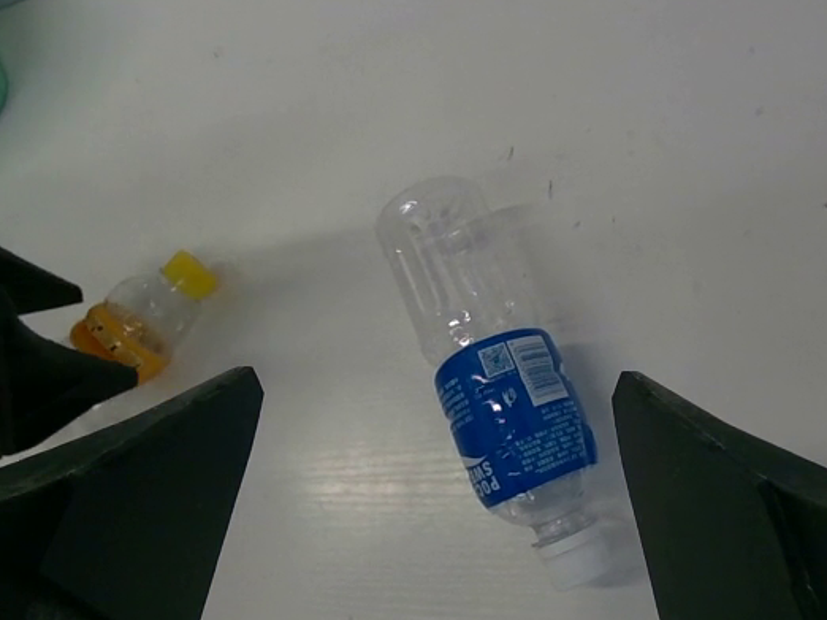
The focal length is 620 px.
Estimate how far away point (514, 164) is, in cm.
38.0
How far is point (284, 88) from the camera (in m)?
0.462
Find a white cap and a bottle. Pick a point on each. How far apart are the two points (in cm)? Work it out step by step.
White cap: at (575, 558), depth: about 26.9 cm
Bottle: at (512, 408), depth: about 27.6 cm
Offset across the image: about 7.0 cm
Depth offset = 27.6 - 26.9 = 0.7 cm
Straight-line distance = sqrt(offset across the image^2 + depth offset^2) = sqrt(7.0^2 + 0.7^2) = 7.0 cm
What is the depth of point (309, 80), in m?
0.456
